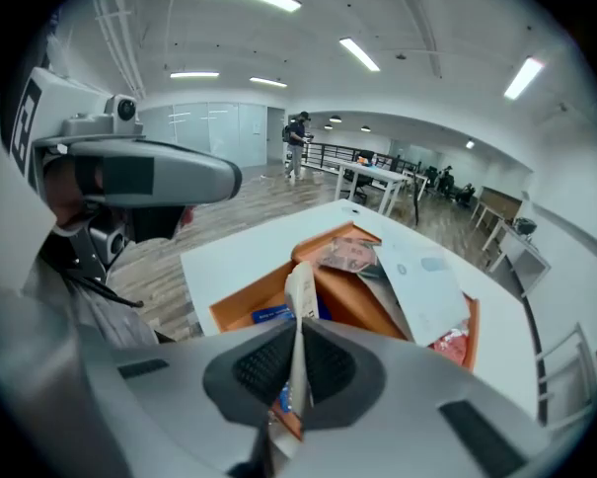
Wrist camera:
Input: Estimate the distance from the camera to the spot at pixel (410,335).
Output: Around 0.3 feet.
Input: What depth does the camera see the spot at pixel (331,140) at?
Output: Around 16.1 feet.
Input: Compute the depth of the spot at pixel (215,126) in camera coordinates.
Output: Around 11.9 feet.
